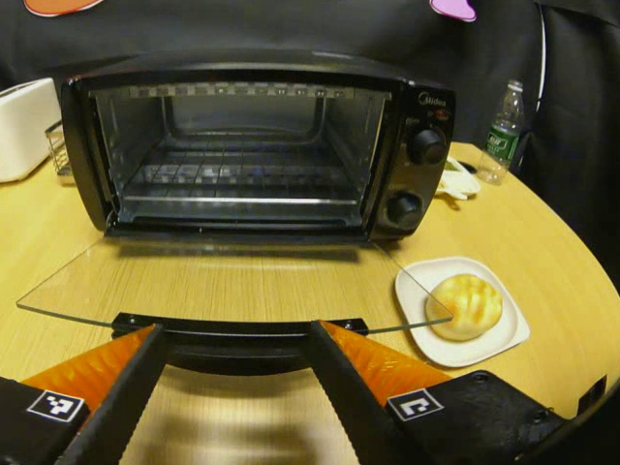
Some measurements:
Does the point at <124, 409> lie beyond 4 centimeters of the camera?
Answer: Yes.
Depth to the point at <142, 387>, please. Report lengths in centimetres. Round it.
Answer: Depth: 9 centimeters.
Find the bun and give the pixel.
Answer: <465, 306>
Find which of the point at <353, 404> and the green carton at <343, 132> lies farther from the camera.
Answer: I can't see the green carton here.
